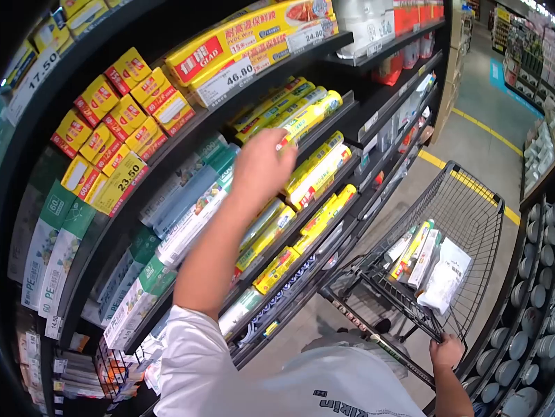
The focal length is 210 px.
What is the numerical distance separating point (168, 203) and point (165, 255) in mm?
107

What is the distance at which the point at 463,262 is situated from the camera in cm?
62.6

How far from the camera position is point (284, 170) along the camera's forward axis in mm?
312

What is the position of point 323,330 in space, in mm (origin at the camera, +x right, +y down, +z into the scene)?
(285, 803, 1216)

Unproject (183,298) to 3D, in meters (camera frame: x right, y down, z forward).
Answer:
(-0.149, 0.137, 0.290)

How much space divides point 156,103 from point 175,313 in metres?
0.296

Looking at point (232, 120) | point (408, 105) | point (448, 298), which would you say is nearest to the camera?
point (232, 120)

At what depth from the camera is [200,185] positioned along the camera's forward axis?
0.427m

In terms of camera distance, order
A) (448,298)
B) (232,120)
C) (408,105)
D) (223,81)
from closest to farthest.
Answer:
1. (223,81)
2. (232,120)
3. (448,298)
4. (408,105)

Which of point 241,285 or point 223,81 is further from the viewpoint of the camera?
point 241,285

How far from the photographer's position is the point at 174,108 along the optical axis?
0.237 meters

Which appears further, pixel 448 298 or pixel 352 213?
pixel 352 213

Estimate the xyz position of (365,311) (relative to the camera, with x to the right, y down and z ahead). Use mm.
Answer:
(553, 661, 1169)

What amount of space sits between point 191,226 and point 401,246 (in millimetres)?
866

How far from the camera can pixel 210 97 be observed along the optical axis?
0.833 ft

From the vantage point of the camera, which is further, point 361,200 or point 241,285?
point 361,200

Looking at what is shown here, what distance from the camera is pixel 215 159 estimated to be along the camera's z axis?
1.414ft

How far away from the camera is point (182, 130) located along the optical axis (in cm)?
26.0

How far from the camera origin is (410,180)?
149.5cm

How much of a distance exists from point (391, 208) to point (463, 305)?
103.5 cm

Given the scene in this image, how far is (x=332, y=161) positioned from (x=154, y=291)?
572 mm

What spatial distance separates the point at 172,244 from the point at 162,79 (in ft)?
0.930

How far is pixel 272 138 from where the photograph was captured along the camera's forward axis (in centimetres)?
30.5
